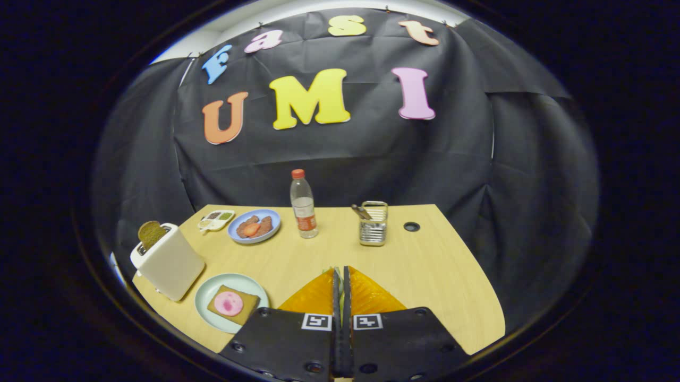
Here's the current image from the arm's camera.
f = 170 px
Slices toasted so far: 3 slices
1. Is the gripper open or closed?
Closed, or nearly so
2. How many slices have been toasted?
3 slices have been toasted so far.
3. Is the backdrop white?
No, it's black
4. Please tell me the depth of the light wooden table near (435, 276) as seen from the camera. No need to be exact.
0.31 metres or so.
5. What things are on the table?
Toaster, bottle, plates of food, wire holder, small white dish
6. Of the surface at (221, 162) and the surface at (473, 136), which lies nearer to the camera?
the surface at (473, 136)
